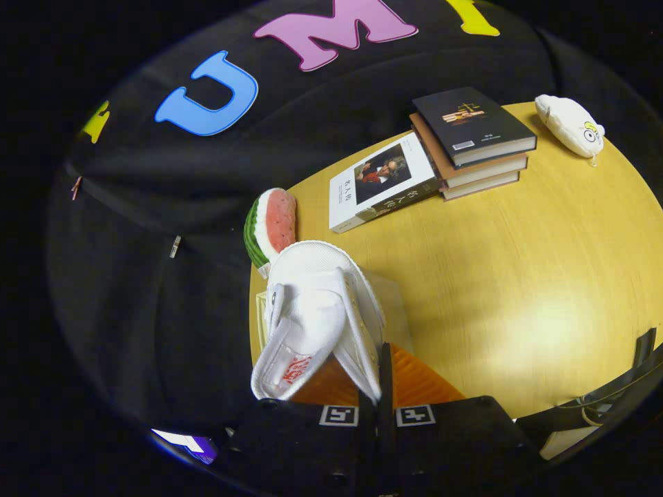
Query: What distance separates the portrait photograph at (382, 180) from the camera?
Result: 44.2 cm
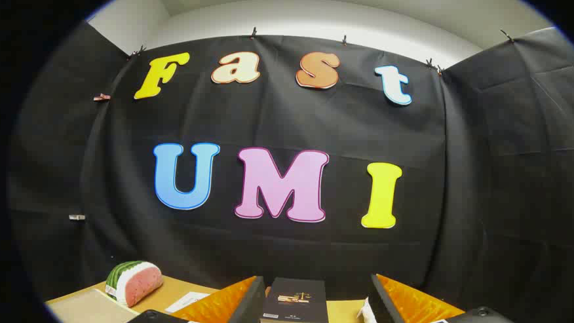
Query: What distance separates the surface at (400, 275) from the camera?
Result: 74.2 cm
